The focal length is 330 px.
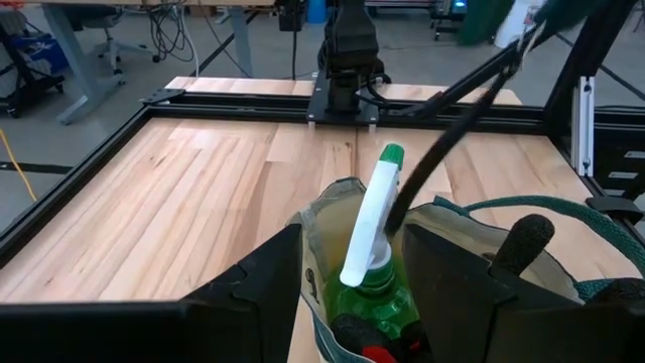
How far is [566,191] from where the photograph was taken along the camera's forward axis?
463mm

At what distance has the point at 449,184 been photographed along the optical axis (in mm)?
473

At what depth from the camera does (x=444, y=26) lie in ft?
12.09

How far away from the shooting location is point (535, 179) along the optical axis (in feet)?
1.57

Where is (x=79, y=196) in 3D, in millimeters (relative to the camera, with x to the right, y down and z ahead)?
(-343, 16, 450)

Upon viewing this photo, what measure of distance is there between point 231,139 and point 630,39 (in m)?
4.82

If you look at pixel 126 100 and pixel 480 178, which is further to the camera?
pixel 126 100

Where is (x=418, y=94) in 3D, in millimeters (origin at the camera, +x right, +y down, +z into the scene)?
(195, -187, 677)

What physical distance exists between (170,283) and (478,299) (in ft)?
1.17

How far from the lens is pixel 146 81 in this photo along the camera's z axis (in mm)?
2770

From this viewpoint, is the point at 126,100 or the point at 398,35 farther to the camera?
the point at 398,35

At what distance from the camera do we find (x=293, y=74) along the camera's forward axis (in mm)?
2716

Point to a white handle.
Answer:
[368,227]

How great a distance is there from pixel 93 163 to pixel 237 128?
8.93 inches

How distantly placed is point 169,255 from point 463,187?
1.300ft

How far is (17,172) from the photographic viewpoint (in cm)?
183.4

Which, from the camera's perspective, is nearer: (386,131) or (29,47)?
(386,131)

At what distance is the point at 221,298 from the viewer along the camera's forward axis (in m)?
0.06
